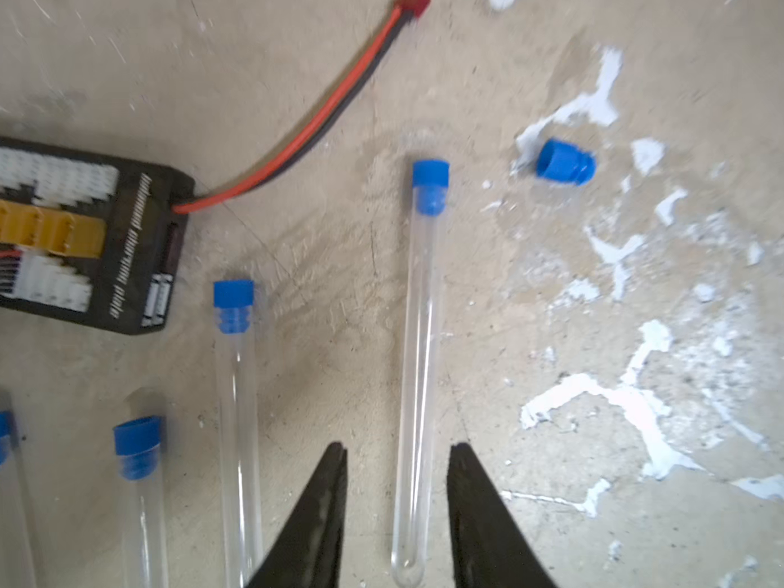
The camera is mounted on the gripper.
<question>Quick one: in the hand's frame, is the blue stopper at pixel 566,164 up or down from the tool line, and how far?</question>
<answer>up: 4.8 cm</answer>
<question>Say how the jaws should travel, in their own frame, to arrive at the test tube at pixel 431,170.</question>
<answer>right: 1.4 cm, up: 4.5 cm, forward: 9.1 cm</answer>
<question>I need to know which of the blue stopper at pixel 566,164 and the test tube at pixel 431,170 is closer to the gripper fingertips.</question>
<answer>the test tube</answer>
